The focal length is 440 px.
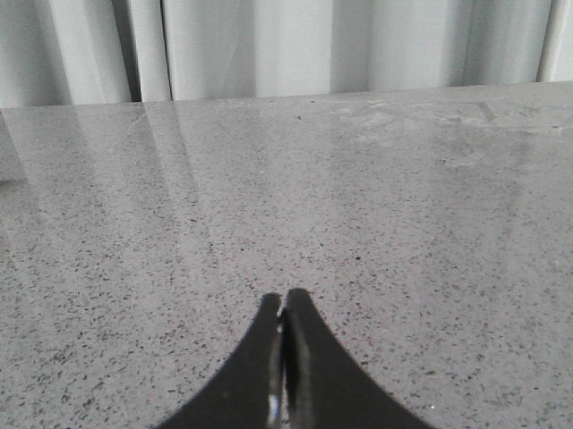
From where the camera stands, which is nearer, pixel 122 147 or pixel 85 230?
pixel 85 230

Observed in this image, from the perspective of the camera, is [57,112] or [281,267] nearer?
[281,267]

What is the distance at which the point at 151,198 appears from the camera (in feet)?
1.192

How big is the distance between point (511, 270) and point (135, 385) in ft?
0.682

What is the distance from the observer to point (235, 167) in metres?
0.414

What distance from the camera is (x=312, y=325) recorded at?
3.65 inches

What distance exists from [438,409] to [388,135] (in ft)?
1.112

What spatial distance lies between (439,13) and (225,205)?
441 millimetres

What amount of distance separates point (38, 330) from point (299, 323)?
0.629 ft

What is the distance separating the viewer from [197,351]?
8.31 inches

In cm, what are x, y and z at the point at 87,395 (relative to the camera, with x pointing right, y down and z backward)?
(-8.5, 8.3, -19.2)

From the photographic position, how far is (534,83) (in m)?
0.633

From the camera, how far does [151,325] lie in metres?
0.228

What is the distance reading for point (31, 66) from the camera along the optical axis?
2.115 feet

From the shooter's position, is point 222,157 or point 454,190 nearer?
point 454,190

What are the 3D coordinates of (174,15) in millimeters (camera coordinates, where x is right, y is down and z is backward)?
(-144, -249, -586)

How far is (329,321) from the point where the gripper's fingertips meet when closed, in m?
0.113

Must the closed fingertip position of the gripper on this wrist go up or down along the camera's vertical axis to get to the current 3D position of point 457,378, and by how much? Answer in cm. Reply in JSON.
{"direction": "down", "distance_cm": 4.3}

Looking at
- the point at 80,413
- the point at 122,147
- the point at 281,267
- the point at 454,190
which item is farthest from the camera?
the point at 122,147

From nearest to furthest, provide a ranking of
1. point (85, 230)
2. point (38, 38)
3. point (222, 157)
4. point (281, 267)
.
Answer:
point (281, 267), point (85, 230), point (222, 157), point (38, 38)

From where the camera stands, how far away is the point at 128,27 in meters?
0.615

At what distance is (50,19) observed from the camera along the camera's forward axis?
0.615 metres

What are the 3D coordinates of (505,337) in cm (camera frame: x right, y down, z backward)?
(10.4, 6.3, -20.9)

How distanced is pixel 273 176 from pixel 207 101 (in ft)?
0.957

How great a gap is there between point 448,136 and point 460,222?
0.185 m

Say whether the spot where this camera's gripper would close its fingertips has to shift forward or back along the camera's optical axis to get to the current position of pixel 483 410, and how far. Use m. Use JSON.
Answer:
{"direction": "forward", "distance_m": 0.060}

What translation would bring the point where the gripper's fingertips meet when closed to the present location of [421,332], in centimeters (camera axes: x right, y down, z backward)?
(6.4, 3.0, -9.8)
